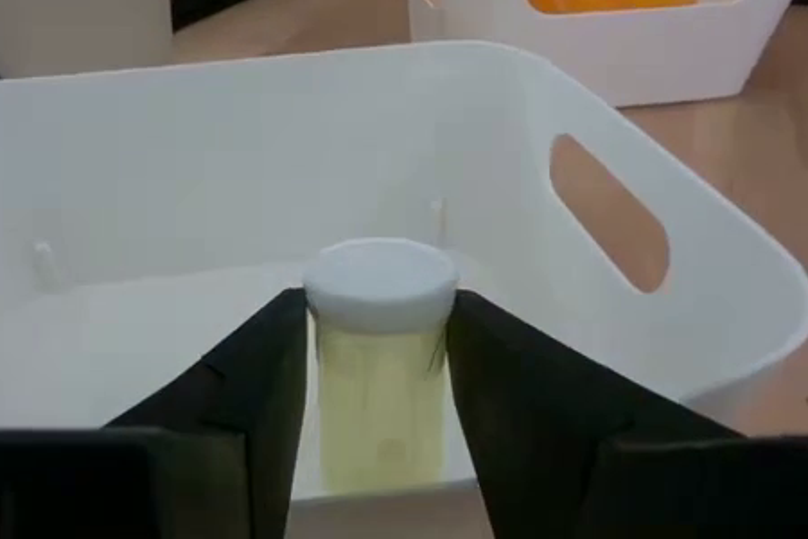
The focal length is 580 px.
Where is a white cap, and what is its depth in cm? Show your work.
Location: (381, 281)
Endpoints: (304, 285), (456, 285)
Size in the image = 456 - 304 = 152 px
Actual size ≈ 2.5 cm
Depth = focal length · actual size / size in the image = 580 · 2.5 / 152 = 9.5 cm
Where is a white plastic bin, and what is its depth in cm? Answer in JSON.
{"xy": [645, 54], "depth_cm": 30.9}
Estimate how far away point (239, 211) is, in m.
0.20
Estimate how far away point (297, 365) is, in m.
0.09
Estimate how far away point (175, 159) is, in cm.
18.8
